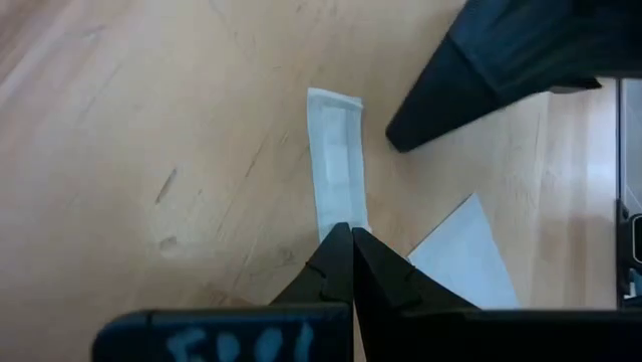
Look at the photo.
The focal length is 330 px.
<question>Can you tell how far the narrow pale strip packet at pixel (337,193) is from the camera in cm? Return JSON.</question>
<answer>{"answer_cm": 11.8}</answer>
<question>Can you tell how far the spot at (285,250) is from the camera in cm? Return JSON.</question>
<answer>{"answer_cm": 10.6}</answer>
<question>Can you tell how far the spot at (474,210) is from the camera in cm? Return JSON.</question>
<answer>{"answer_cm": 16.4}</answer>
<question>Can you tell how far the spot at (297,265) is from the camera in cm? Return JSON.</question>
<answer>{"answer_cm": 10.7}</answer>
